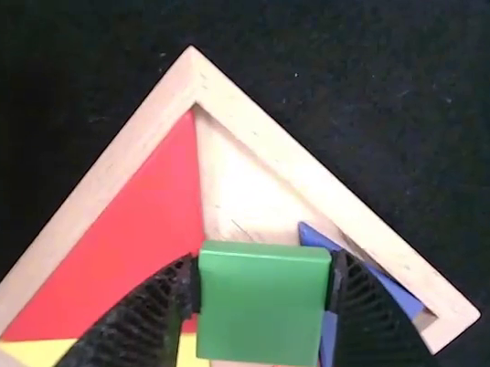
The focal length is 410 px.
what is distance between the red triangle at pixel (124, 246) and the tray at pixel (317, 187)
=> 6.0 centimeters.
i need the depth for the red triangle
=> 12.5 centimeters.
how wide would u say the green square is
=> 3.6 centimeters.
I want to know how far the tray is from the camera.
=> 12.4 centimeters.
